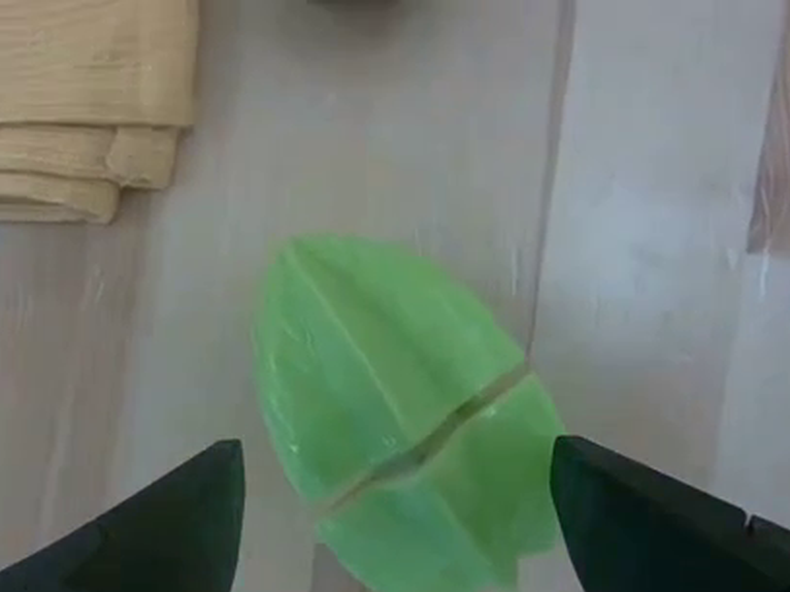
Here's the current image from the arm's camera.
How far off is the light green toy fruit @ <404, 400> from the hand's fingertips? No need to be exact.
around 1 cm
